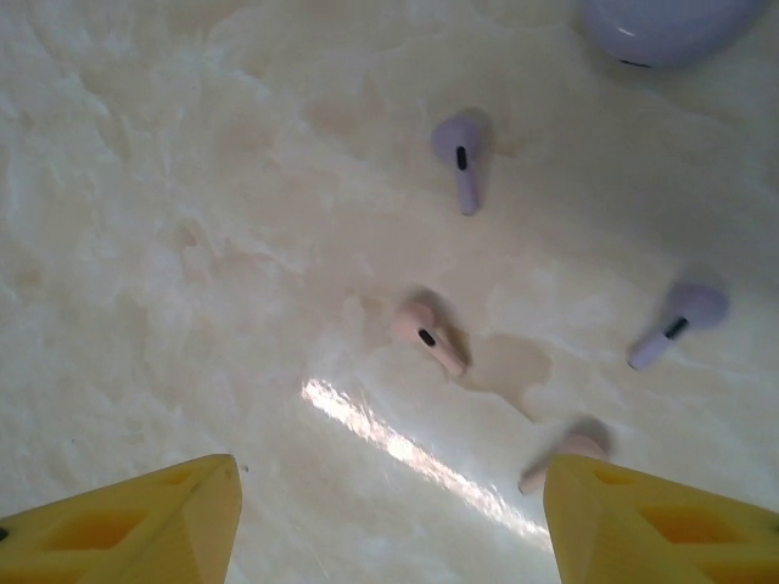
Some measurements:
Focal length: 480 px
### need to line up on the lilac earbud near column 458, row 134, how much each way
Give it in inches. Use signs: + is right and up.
+0.9, +2.0

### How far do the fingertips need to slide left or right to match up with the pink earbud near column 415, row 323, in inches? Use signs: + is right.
+0.4

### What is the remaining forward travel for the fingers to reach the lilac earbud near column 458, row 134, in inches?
4.0

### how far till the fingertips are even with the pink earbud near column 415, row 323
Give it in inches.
3.3

